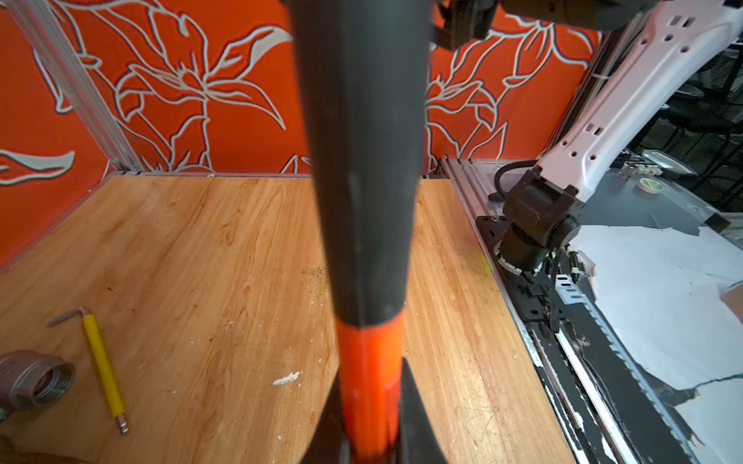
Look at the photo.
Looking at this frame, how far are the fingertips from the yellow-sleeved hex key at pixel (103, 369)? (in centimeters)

36.5 cm.

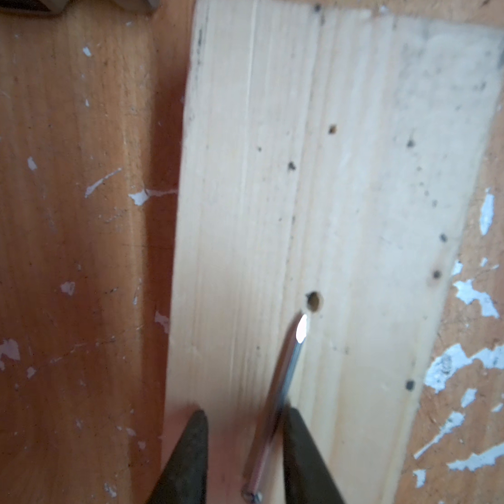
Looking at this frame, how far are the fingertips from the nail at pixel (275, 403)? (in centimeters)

1.2 cm.

